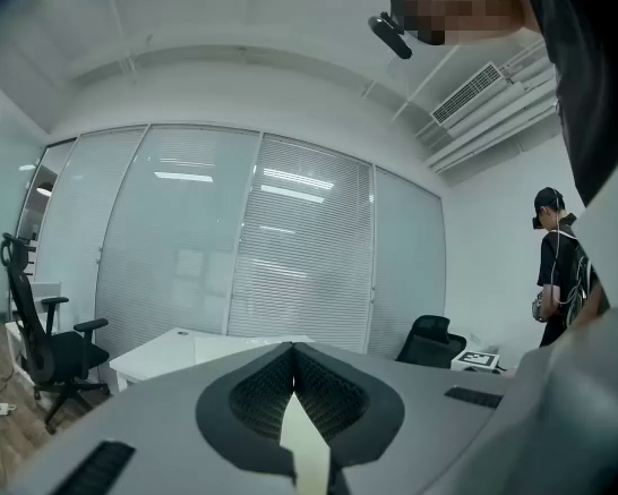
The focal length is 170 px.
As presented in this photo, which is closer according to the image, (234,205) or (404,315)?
(234,205)

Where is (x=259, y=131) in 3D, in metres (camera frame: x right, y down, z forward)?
(-0.389, -0.976, 1.258)

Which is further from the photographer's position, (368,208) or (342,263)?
(368,208)

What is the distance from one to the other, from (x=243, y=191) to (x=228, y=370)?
4.043ft

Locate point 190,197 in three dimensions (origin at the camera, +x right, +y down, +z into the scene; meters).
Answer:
(-0.806, -0.361, 1.003)

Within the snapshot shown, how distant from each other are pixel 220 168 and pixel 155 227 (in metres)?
0.622

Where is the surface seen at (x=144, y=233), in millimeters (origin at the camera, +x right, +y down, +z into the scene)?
(-1102, -115, 854)

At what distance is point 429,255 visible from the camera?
1.585m

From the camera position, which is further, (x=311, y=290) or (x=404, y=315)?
(x=404, y=315)

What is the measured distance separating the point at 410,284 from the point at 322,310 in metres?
0.885

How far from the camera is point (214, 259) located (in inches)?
38.83

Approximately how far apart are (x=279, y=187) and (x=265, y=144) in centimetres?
42.0

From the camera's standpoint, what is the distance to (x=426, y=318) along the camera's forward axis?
109.7 cm

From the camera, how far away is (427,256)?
1.569 m

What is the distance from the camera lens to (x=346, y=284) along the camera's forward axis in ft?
4.058

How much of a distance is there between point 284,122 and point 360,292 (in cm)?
159.0

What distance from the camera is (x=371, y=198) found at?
1.466 m

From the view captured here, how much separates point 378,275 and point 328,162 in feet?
3.387

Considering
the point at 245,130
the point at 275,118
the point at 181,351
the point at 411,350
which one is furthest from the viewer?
the point at 275,118

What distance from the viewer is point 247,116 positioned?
1.267 metres

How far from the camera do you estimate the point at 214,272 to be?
0.972 metres

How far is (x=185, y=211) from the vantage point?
97.5cm

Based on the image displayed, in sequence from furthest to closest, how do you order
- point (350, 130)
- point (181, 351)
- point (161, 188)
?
point (350, 130)
point (161, 188)
point (181, 351)
